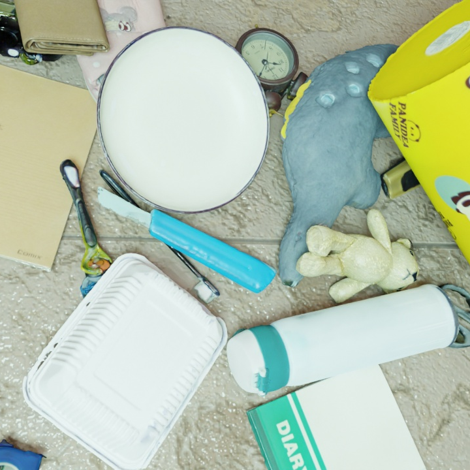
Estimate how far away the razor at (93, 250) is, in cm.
59.1
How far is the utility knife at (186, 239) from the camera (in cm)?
60.5
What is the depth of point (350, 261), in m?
0.573
